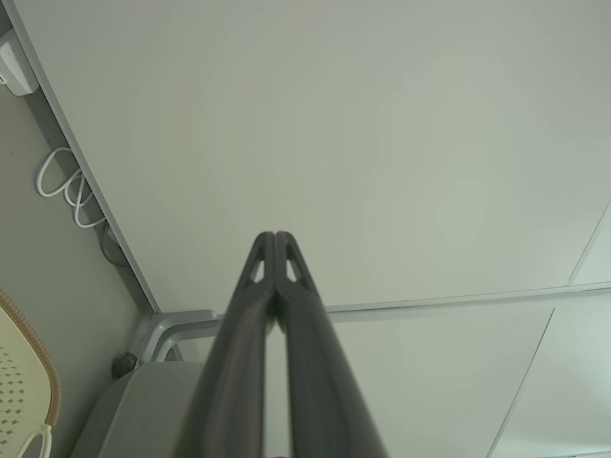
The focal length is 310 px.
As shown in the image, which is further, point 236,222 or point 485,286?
point 485,286

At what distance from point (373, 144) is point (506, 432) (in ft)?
4.61

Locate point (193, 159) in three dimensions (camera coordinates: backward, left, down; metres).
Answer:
(-0.640, 0.237, -0.147)

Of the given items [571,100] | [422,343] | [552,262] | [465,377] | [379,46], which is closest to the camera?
[379,46]

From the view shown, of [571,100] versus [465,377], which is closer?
[571,100]

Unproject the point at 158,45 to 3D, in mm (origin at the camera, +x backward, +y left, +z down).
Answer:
(-513, 257, -323)

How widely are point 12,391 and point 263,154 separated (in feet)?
1.85

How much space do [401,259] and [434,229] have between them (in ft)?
0.37

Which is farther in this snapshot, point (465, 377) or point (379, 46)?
point (465, 377)

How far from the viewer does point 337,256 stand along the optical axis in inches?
31.97

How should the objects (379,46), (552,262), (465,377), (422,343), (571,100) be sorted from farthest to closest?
(465,377)
(422,343)
(552,262)
(571,100)
(379,46)

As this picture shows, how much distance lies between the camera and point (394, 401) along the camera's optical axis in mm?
1219

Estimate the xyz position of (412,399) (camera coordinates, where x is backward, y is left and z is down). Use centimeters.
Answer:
(-120.8, -39.7, 63.9)

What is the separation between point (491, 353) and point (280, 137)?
980 millimetres

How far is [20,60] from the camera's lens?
517 mm

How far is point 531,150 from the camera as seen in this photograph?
66.8cm

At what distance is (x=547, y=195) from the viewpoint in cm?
73.4

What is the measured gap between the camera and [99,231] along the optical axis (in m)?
0.77

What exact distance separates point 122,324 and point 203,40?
754 millimetres

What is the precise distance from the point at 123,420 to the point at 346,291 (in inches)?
23.42

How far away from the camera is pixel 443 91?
1.940ft

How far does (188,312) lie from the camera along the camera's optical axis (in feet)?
3.00

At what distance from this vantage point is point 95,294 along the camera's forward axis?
0.73 m
